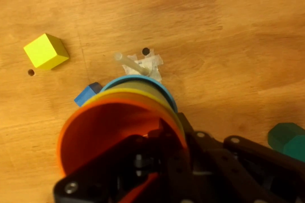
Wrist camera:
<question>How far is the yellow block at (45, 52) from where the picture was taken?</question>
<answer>0.243 m.</answer>
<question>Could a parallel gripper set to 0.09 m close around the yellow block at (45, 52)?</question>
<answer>Yes.</answer>
